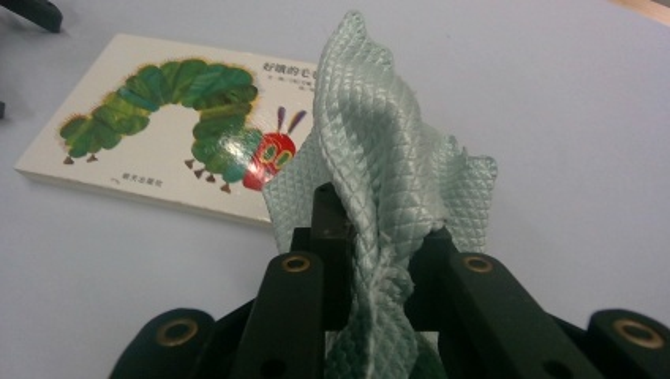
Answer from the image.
Question: The spot at pixel 394,41 — depth? Use centimeters.
Answer: 28.1 cm

Question: Does the spot at pixel 574,19 sit beyond the 64 cm mark from the camera?
Answer: no

Question: What's the distance from my viewpoint to the pale green cloth located at 380,149? Use centimeters.
Answer: 8.8 cm

Question: I want the depth gap: how far behind the spot at pixel 482,272 is the spot at pixel 195,100? Use centimeters.
Answer: 16.7 cm

Question: For this image, determine the depth of the spot at pixel 353,163. Use centimeters.
Answer: 8.8 cm

Question: Estimate depth: the spot at pixel 353,213. Use centimeters.
Answer: 8.3 cm

Question: What's the distance between the pale green cloth located at 380,149 and the spot at pixel 353,163? Use centimeters.
Answer: 0.8 cm

Question: Could you estimate how far the spot at pixel 575,155 is from the camera? Use centimeters.
Answer: 22.8 cm

